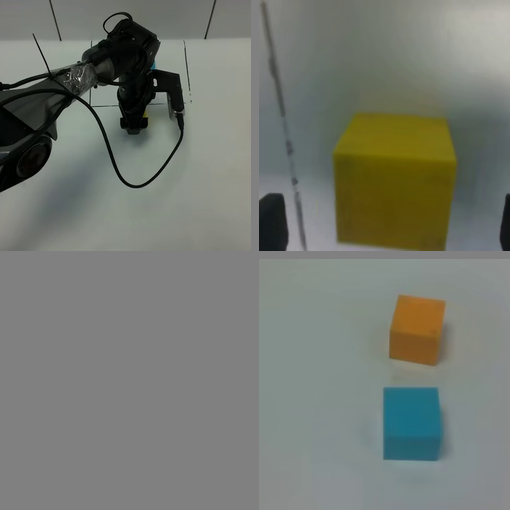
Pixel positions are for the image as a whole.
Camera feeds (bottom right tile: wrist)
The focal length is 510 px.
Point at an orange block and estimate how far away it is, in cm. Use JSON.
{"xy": [417, 328], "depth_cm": 41.3}
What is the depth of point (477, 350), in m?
0.445
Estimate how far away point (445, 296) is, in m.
0.486
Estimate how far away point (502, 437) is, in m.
0.393
